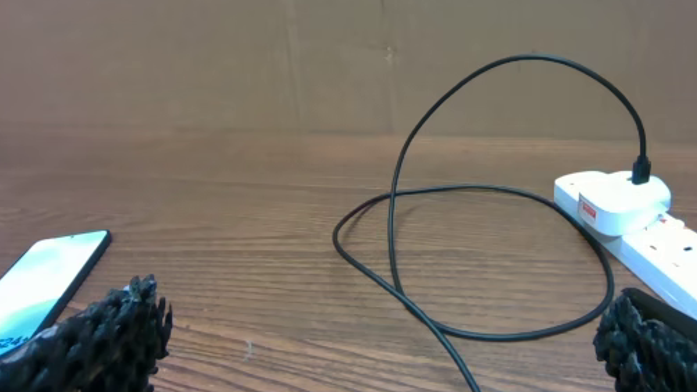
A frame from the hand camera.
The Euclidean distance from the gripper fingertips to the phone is 43.5 centimeters.
